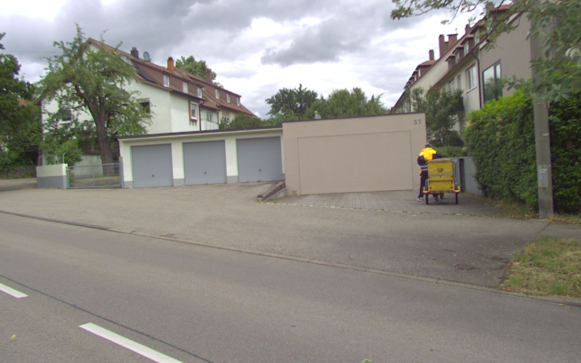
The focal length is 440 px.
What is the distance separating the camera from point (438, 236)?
312 inches

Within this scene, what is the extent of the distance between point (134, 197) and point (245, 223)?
9644 mm

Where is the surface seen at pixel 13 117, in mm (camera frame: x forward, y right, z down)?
(23203, -14649, -3302)

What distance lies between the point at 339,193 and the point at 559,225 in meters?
11.0

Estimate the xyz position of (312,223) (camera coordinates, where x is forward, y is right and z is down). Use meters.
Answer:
(10.10, 0.51, 0.92)

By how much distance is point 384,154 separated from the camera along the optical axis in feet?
60.7

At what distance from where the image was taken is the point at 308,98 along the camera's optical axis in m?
42.1

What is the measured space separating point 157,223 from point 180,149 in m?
11.1

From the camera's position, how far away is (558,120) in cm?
867

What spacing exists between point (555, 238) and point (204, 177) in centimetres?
1718

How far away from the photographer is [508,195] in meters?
11.3

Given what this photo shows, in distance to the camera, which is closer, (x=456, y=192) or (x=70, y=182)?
(x=456, y=192)

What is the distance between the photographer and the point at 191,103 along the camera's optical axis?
37398mm

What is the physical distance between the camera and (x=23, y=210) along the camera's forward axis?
15.9 m

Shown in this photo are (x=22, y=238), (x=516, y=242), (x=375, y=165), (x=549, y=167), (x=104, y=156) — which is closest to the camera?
(x=516, y=242)

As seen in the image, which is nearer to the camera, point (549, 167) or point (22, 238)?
point (549, 167)

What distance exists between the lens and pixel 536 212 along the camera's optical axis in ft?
30.8

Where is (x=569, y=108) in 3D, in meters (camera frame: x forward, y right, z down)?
(8.61, 5.48, -1.39)

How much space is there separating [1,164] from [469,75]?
41.5 metres

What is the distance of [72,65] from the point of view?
1135 inches

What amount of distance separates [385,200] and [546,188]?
19.8 ft

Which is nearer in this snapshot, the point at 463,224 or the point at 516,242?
the point at 516,242

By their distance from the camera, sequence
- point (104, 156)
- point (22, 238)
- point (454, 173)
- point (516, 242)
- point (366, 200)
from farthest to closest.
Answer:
point (104, 156)
point (366, 200)
point (454, 173)
point (22, 238)
point (516, 242)
